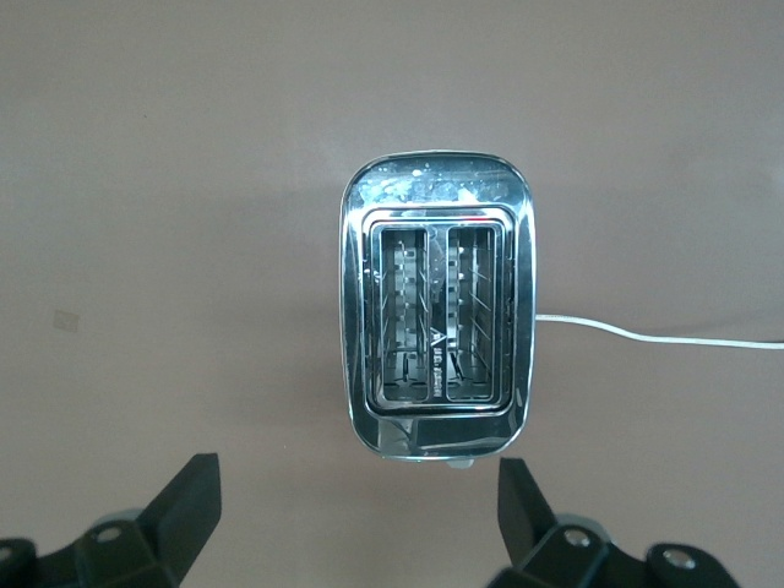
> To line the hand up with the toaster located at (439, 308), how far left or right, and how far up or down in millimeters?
right by 48 mm; up by 25 mm
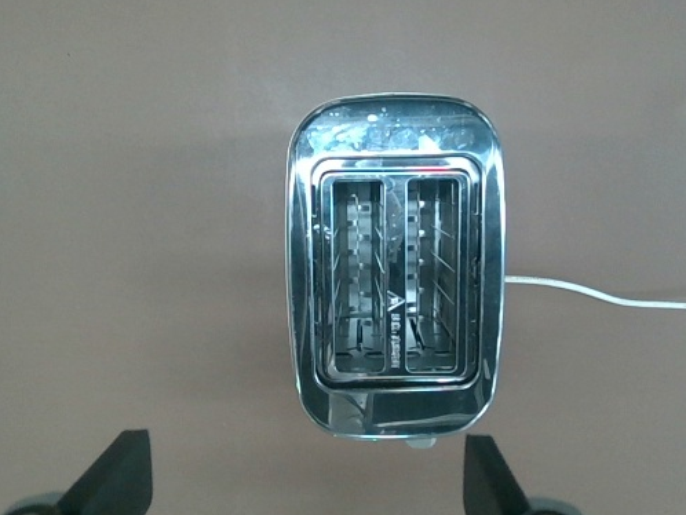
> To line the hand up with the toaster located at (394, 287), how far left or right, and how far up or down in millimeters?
right by 46 mm; up by 10 mm
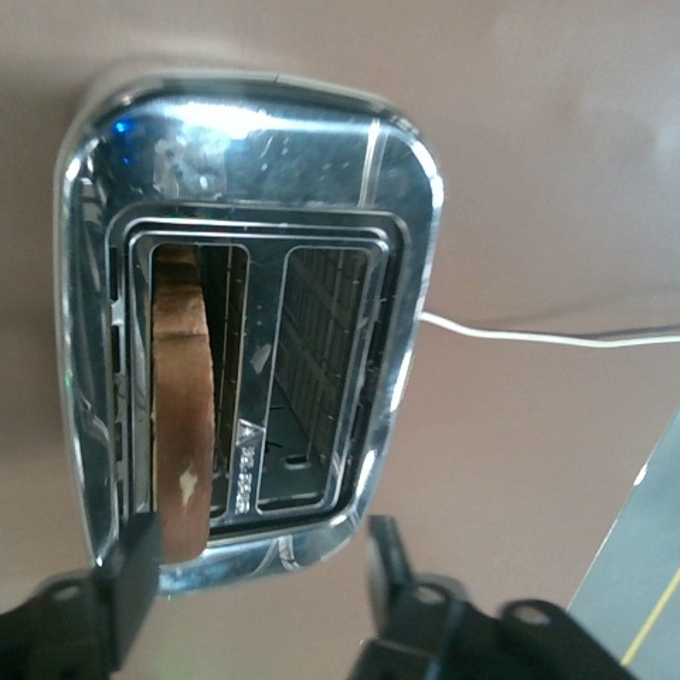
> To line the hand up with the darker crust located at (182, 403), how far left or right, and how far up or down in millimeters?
left by 30 mm; up by 37 mm
